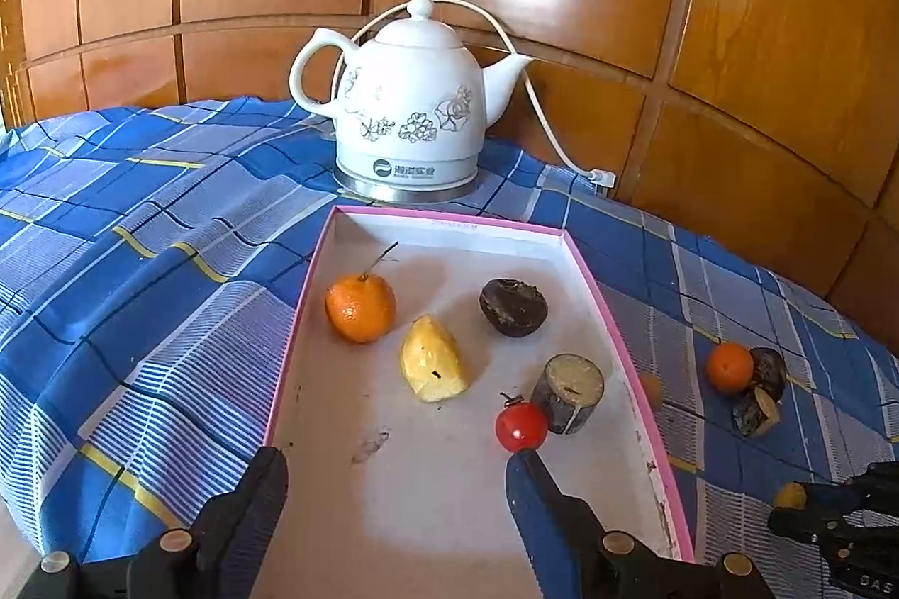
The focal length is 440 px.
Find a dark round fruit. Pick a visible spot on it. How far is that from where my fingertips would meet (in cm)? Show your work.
Where the fingertips would meet: at (394, 453), depth ≈ 13.1 cm
Dark round fruit: at (514, 308), depth ≈ 26.0 cm
Forward = object depth − fingertip depth = 26.0 − 13.1 = 12.9 cm
Right of the fingertips ≈ 7.3 cm
Down from the fingertips ≈ -5.4 cm
Straight-line distance = √(forward² + right² + down²) = √(12.9² + 7.3² + (-5.4)²) = 15.8 cm
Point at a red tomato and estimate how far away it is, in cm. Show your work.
Pixel: (522, 422)
Edges: (508, 450), (533, 404)
Size in the image = √((533 − 508)² + (450 − 404)²) = 52 px
True size ≈ 2.5 cm
Depth = focal length × true size ÷ size in the image = 440 × 2.5 ÷ 52 = 21.2 cm
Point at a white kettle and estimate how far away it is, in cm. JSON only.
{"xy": [412, 109], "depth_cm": 33.8}
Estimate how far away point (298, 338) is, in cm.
22.9
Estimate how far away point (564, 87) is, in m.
0.439
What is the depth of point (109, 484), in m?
0.178
